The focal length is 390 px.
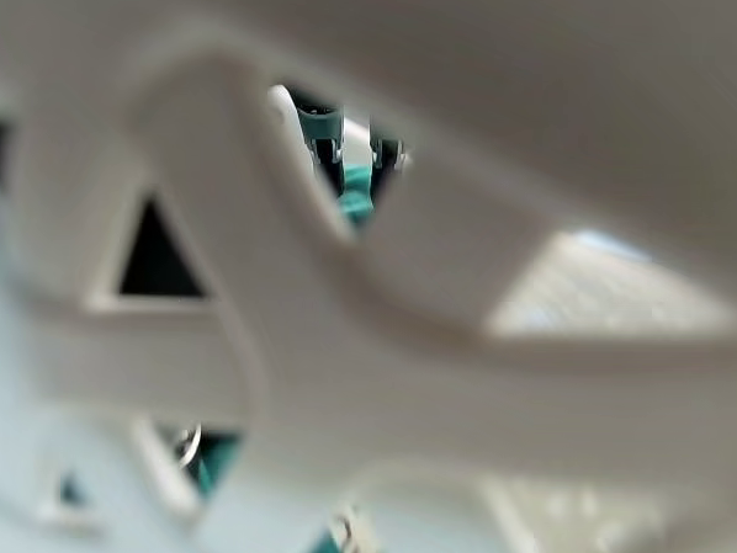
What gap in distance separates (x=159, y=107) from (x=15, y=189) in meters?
0.026

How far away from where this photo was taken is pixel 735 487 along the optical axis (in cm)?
4.4

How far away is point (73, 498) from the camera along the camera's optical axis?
0.067 m

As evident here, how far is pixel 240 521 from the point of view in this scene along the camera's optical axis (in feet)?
0.191

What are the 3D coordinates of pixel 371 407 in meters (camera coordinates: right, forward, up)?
(0.000, 0.051, -0.018)

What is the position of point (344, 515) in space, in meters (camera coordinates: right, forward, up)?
(-0.004, 0.059, -0.038)

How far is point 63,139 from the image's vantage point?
53mm

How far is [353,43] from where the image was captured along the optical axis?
0.044 m

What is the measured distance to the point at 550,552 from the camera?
59mm

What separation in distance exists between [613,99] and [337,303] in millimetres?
37

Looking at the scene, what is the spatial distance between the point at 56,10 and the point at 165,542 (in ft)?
0.266

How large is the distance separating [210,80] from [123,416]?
50mm

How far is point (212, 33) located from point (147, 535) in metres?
0.077

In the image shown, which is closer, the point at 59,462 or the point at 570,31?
the point at 570,31

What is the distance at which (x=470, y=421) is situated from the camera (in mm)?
52

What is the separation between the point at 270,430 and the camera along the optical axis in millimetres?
55

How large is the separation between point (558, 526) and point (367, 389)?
0.162ft

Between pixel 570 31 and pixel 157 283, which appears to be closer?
pixel 570 31

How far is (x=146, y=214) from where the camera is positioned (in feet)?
0.214

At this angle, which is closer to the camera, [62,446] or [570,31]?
[570,31]

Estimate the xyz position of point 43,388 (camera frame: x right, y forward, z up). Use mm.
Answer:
(-51, 58, -18)
